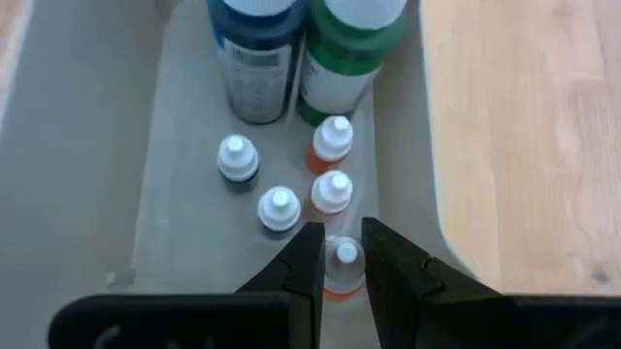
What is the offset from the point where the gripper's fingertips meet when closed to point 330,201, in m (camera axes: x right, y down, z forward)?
(-0.003, -0.008, 0.028)

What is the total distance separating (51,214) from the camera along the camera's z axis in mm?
111

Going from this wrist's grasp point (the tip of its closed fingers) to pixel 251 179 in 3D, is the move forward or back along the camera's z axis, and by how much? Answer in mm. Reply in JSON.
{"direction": "forward", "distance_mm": 51}

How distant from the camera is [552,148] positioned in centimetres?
20.1

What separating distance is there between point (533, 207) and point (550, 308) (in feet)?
0.61

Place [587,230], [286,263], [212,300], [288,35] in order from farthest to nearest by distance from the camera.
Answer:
[587,230] → [288,35] → [286,263] → [212,300]

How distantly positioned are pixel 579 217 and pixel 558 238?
22 mm

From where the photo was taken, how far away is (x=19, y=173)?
0.326 feet

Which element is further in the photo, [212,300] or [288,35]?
[288,35]

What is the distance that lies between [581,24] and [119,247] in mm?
335

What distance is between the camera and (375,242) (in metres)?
0.09

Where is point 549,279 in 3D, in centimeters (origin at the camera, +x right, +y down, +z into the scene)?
(13.6, 6.0, 17.8)

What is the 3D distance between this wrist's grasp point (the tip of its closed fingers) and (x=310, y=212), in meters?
0.06

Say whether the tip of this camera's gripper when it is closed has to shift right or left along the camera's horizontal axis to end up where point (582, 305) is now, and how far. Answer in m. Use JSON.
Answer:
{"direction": "right", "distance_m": 0.020}

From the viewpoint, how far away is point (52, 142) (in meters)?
0.11

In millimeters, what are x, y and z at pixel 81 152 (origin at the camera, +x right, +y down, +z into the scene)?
(-92, -9, 124)

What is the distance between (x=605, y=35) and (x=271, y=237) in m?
0.28

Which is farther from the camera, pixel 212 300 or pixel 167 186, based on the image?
pixel 167 186

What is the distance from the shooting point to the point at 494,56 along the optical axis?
0.21m

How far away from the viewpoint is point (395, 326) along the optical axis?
73mm

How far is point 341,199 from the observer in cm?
13.7

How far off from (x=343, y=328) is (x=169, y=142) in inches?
5.16

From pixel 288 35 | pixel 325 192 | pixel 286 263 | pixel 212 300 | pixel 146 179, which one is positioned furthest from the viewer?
pixel 146 179

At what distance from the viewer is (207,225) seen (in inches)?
6.21

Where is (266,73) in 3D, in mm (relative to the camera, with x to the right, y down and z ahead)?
(-19, -42, 127)

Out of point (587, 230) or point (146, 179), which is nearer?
point (146, 179)

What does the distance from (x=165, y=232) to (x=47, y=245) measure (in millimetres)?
49
